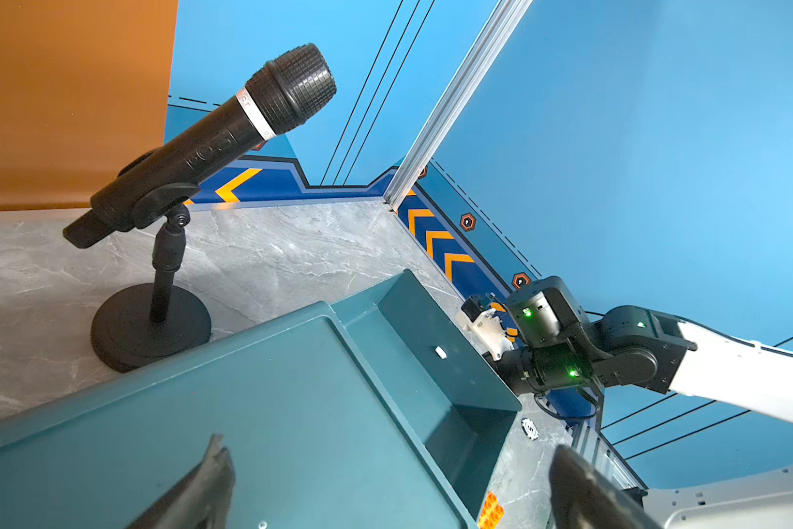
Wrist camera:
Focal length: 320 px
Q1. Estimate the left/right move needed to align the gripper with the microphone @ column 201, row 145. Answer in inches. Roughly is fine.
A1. 6 inches to the left

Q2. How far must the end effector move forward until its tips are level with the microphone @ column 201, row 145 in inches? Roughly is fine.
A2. 8 inches

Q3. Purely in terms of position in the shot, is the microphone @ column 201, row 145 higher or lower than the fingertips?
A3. higher

